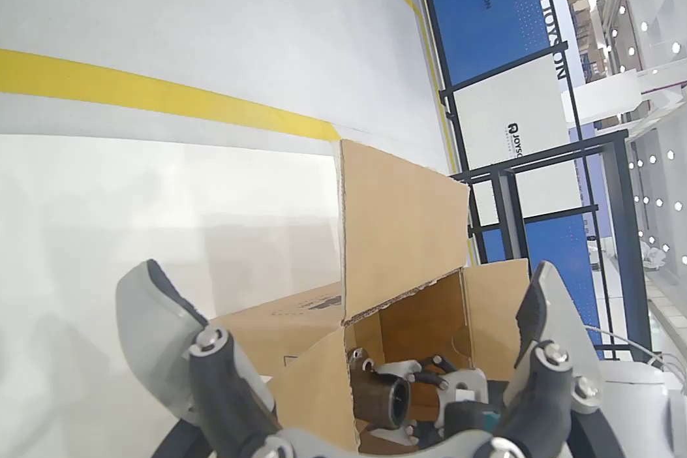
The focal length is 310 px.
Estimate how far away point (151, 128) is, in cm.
84.0
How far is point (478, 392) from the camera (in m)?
0.299
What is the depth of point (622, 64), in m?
4.274
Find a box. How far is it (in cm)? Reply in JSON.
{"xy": [440, 296], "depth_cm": 48.4}
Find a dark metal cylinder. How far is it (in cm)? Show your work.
Location: (381, 396)
Endpoints: (376, 427), (382, 374)
Size in pixels = √((382 − 376)² + (427 − 374)²) = 53 px
Actual size ≈ 5.2 cm
Depth = focal length × actual size ÷ size in pixels = 310 × 5.2 ÷ 53 = 30.4 cm
